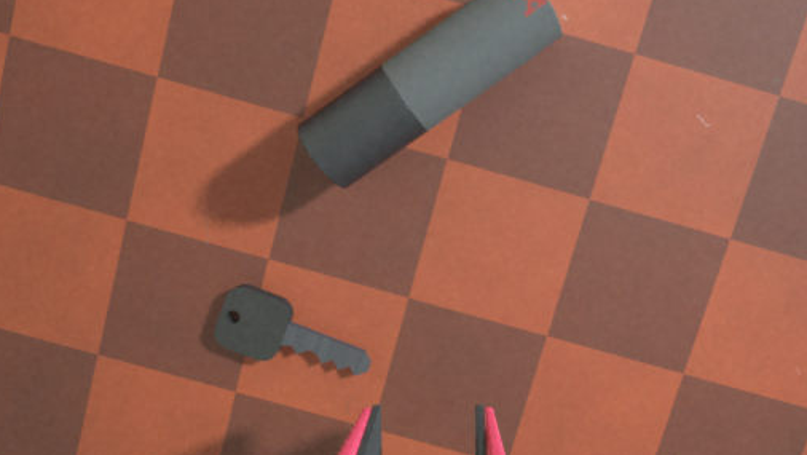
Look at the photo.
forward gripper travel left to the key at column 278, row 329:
2.0 centimetres
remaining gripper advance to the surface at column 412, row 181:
2.2 centimetres
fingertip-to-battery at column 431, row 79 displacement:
right 0.1 centimetres, up 9.1 centimetres and forward 0.1 centimetres
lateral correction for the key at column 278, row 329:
left
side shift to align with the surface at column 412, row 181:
left 0.6 centimetres
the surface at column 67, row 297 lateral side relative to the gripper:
left
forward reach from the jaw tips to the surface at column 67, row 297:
2.3 centimetres
